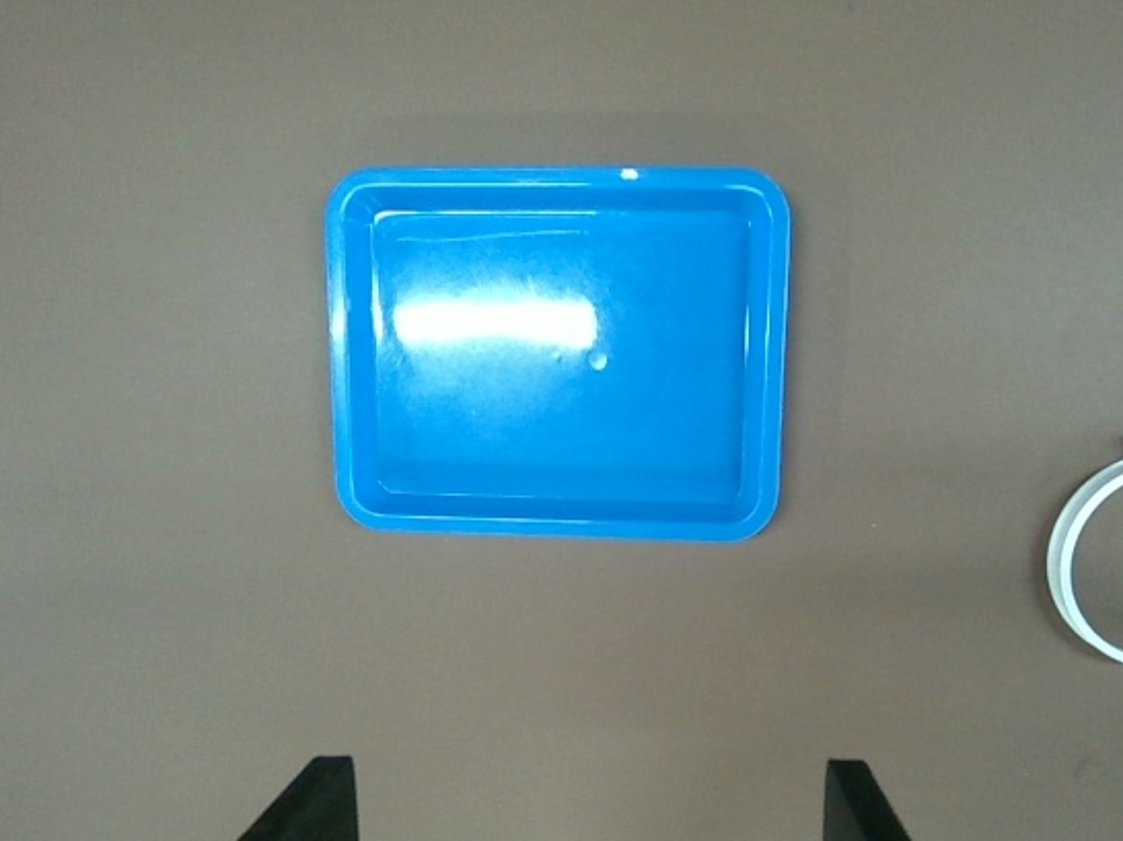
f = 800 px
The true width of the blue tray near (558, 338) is 13 inches.
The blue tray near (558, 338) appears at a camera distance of 24 inches.
